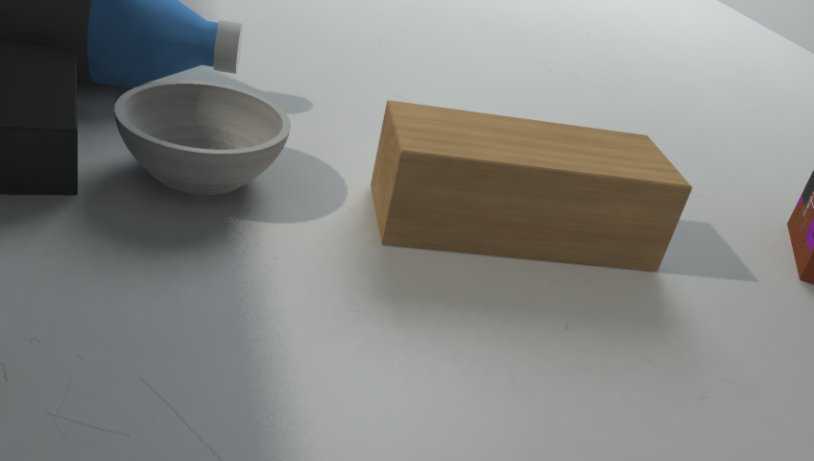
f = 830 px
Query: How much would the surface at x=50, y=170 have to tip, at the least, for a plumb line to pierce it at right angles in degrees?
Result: 90
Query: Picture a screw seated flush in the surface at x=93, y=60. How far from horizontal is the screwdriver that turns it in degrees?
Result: 17
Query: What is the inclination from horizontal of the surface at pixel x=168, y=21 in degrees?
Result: 53
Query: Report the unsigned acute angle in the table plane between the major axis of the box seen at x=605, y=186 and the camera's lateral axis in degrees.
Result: 7
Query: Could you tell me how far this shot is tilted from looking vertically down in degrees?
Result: 60
